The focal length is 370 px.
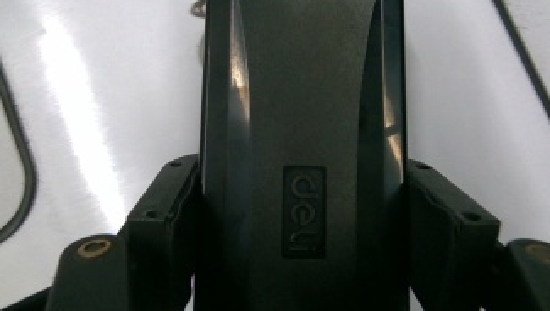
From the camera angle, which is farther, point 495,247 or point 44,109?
point 44,109

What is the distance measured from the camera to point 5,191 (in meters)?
0.110

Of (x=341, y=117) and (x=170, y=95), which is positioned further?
(x=170, y=95)

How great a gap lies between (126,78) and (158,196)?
61mm

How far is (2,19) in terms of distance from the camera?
4.48 inches

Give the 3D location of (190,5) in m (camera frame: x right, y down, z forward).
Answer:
(-0.028, -0.049, 0.118)

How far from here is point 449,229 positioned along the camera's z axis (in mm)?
64

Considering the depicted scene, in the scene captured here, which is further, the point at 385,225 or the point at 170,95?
the point at 170,95

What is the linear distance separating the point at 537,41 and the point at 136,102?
0.446 feet

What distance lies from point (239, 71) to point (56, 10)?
7.8cm

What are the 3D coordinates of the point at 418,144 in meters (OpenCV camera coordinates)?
(0.045, -0.003, 0.119)

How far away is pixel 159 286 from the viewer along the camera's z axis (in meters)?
0.062

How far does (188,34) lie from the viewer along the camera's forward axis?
11.7 centimetres

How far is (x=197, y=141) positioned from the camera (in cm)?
11.4

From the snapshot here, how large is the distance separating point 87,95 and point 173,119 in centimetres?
2.9

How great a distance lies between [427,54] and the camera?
12.2 cm

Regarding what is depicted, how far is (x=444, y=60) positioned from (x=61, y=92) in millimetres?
124

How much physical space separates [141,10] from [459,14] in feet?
0.345

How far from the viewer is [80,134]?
11.2 cm

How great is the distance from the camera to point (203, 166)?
0.078 meters

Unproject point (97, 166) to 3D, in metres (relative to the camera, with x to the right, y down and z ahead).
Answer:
(-0.055, 0.003, 0.111)
